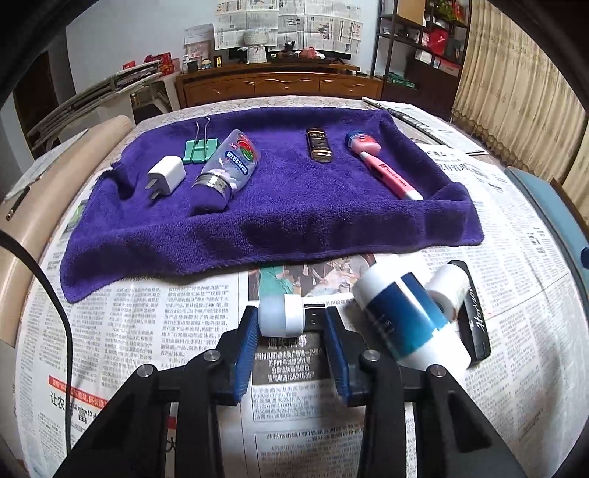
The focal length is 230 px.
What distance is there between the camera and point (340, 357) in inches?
3.12

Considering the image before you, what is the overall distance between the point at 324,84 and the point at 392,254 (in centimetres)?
204.2

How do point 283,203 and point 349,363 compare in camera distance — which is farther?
point 283,203

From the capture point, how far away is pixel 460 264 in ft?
0.460

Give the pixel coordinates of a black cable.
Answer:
(55, 296)

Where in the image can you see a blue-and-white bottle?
[409,320]

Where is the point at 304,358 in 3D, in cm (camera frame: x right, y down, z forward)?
(0.8, 5.5, 11.4)

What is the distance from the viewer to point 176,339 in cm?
11.6

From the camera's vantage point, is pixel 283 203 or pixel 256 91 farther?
pixel 256 91

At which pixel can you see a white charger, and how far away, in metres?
[166,176], 0.173 metres

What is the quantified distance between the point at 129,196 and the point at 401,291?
0.834ft

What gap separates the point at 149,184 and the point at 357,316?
0.201 meters

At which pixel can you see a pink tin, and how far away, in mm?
[363,142], 221 mm

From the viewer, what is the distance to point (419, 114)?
417 millimetres

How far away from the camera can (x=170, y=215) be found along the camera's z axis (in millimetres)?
172

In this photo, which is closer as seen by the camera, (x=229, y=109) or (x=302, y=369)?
(x=302, y=369)

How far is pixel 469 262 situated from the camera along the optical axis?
0.153 metres

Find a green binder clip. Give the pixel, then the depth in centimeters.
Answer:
(199,149), 21.6 centimeters

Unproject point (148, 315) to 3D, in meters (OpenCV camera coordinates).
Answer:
(-0.093, 0.039, 0.123)

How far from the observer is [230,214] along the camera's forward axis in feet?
0.408

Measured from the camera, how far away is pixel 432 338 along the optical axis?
0.086 meters

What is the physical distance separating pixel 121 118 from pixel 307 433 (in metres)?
0.587

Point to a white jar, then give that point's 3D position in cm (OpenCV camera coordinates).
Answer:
(449, 291), at (9.1, 2.0, 10.6)
